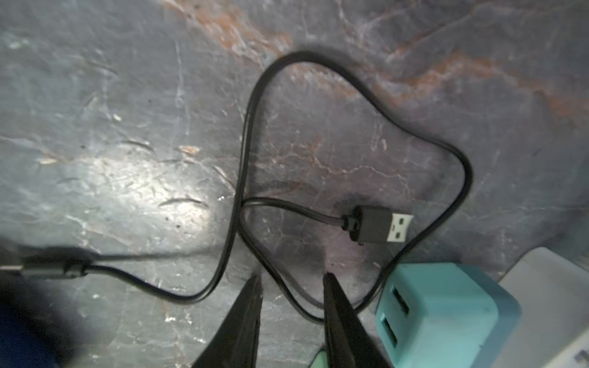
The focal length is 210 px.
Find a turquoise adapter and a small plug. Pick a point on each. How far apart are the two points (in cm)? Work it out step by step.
Turquoise adapter: pixel (448, 316), depth ≈ 8.2 cm
Small plug: pixel (373, 224), depth ≈ 8.9 cm
Offset in the image plane ≈ 4.2 cm
Depth offset = 8.9 - 8.2 = 0.7 cm
Straight-line distance = sqrt(offset in the image plane^2 + depth offset^2) = sqrt(4.2^2 + 0.7^2) = 4.3 cm
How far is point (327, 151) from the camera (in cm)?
8.3
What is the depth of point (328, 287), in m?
0.09
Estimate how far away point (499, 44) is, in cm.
7.7
